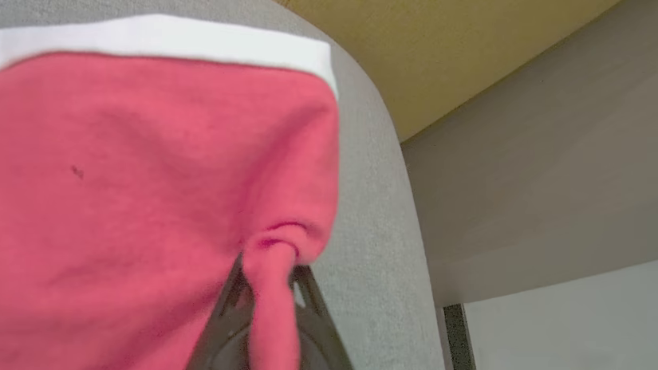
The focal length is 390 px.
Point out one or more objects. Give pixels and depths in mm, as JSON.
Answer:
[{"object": "folded red garment", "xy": [33, 242], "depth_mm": 119}]

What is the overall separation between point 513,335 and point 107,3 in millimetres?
779

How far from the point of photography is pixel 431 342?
250 mm

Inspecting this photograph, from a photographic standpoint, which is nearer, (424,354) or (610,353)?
(424,354)

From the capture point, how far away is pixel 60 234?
0.126 metres

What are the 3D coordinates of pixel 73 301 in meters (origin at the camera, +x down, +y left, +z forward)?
(0.038, 0.084, 0.116)

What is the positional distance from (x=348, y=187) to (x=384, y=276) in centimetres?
5.9

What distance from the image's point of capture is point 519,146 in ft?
1.657

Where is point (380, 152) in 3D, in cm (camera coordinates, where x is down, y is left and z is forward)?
(-2.4, -3.8, 31.3)

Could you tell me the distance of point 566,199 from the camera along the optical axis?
0.454 metres

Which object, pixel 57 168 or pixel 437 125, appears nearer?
pixel 57 168

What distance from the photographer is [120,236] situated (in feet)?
0.454

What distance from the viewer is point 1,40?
0.146 meters

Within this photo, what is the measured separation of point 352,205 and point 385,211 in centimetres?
3.7

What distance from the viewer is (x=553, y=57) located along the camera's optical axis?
0.495m

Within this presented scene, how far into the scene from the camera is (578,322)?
2.185 feet

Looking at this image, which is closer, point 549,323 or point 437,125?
point 437,125

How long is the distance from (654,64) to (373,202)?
335 mm
